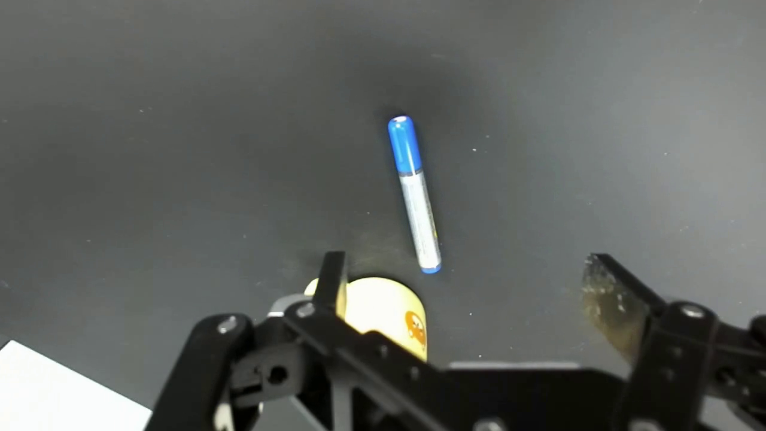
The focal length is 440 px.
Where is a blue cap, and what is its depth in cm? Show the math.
Position in the image: (400, 124)
Edge pixels: (398, 116), (409, 172)
Span in the image = √((409 − 398)² + (172 − 116)²) = 57 px
Actual span ≈ 4.0 cm
Distance from the camera = focal length × actual span ÷ span in the image = 440 × 4.0 ÷ 57 = 30.9 cm
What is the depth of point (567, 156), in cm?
31.5
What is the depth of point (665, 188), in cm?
32.2
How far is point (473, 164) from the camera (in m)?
0.33
